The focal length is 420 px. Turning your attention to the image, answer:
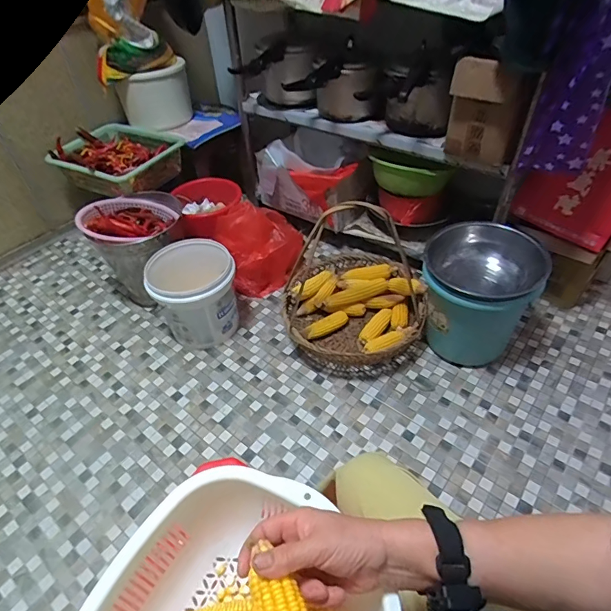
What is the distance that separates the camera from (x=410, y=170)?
4.267 ft

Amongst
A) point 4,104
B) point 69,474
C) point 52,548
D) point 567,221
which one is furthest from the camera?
point 4,104

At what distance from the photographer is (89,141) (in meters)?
1.55

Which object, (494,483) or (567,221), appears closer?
(494,483)

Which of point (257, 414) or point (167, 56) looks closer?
point (257, 414)

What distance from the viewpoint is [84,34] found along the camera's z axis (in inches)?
54.87

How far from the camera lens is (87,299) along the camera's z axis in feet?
4.90

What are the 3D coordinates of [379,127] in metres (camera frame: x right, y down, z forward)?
(0.230, -0.552, 1.301)

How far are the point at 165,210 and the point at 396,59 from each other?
84.5 centimetres

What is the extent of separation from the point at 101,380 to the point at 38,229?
30.96 inches

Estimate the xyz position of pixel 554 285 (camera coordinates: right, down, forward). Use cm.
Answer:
(80.6, -6.4, 135.3)

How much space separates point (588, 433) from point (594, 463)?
8.1 cm

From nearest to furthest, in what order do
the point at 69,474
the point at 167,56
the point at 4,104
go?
the point at 69,474 < the point at 4,104 < the point at 167,56

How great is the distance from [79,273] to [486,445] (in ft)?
4.92

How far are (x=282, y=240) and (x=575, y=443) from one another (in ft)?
3.36

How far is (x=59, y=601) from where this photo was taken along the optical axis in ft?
2.87

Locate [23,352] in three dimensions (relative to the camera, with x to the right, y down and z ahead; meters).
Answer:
(-0.891, 0.149, 1.323)

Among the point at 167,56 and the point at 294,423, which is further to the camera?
the point at 167,56

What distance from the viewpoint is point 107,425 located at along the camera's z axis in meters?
1.15

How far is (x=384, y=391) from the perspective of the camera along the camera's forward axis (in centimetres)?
119.9

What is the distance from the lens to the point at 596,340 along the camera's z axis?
1267 millimetres

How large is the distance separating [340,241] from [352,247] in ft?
0.18

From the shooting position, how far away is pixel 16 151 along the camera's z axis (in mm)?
1484
